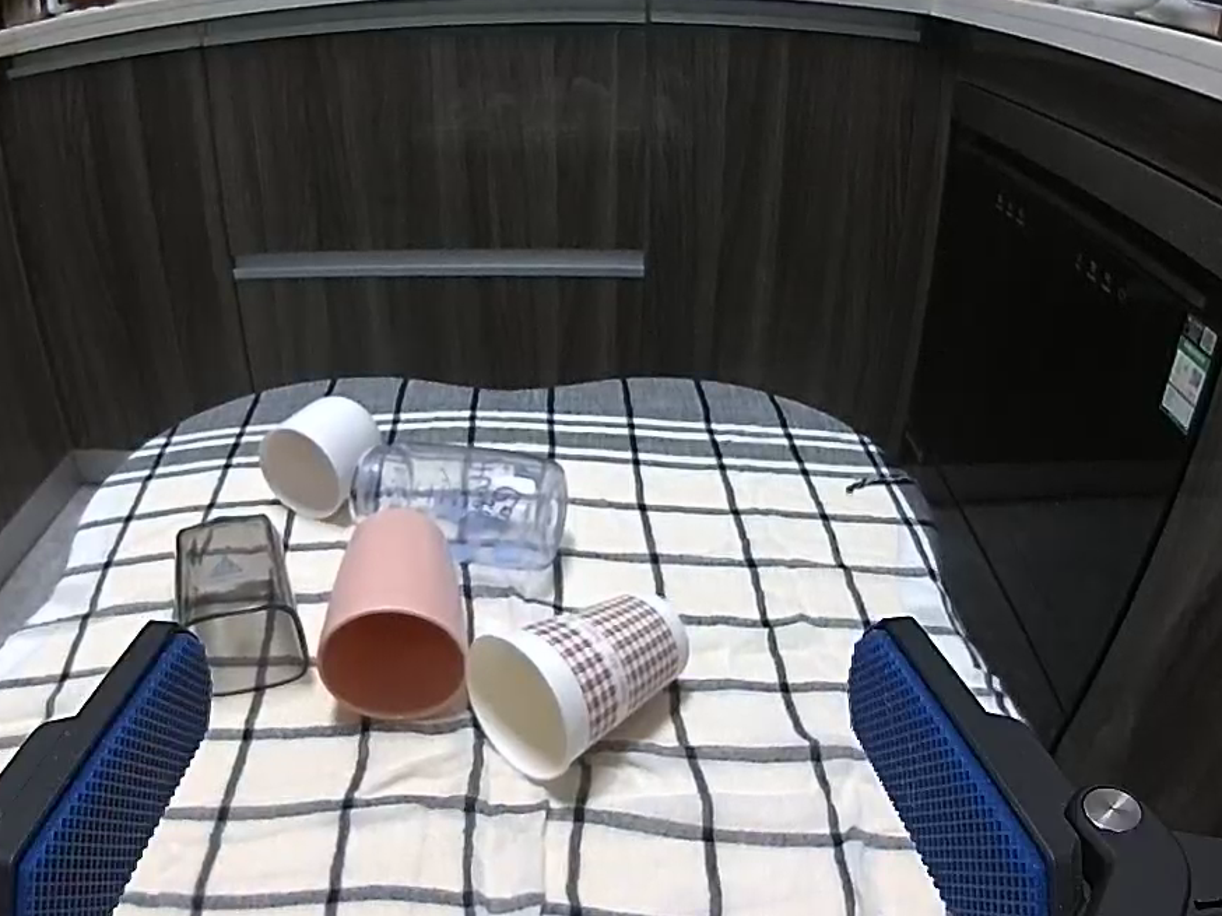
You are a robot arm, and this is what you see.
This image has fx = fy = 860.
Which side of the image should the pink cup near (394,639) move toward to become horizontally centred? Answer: right
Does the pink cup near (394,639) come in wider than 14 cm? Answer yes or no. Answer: no
